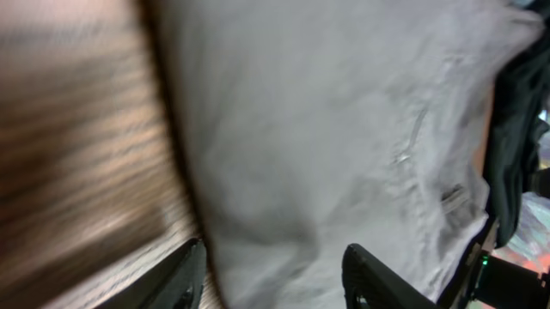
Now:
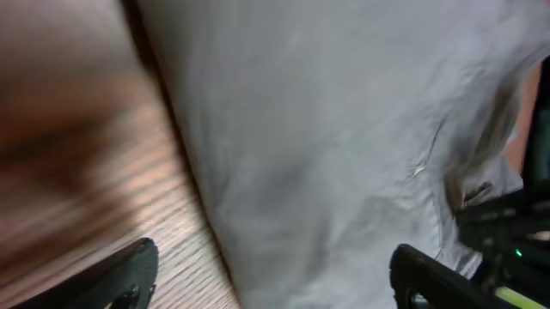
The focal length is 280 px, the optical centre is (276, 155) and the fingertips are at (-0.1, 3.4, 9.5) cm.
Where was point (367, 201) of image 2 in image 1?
[357, 180]
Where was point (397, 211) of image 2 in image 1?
[385, 195]
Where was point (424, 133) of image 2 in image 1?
[408, 119]
